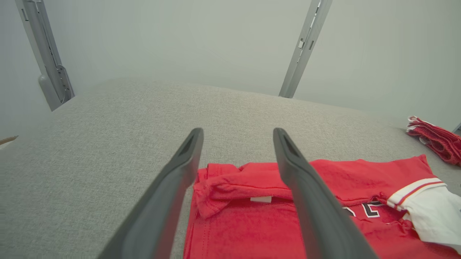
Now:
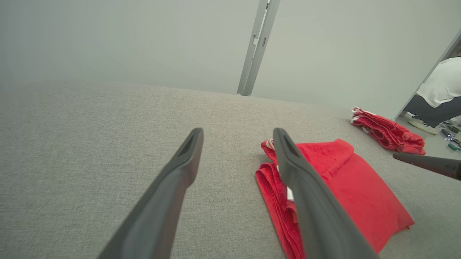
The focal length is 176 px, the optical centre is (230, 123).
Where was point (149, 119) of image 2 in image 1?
[211, 115]
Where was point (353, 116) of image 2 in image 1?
[410, 125]
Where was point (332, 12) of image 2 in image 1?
[387, 14]
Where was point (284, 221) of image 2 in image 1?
hidden
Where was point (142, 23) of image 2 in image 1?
[196, 28]
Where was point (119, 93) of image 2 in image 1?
[182, 91]
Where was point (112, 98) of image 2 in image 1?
[177, 95]
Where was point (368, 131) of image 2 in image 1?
[426, 142]
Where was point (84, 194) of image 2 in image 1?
hidden
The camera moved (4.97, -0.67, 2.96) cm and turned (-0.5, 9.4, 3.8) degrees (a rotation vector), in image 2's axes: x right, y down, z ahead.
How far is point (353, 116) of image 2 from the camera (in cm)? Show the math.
Match in image 1: (410, 125)
Lens distortion: too large to triangulate
Estimated depth: about 49.6 cm
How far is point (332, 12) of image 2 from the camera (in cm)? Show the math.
Match in image 1: (387, 14)
Lens distortion: too large to triangulate
Estimated depth: about 70.6 cm
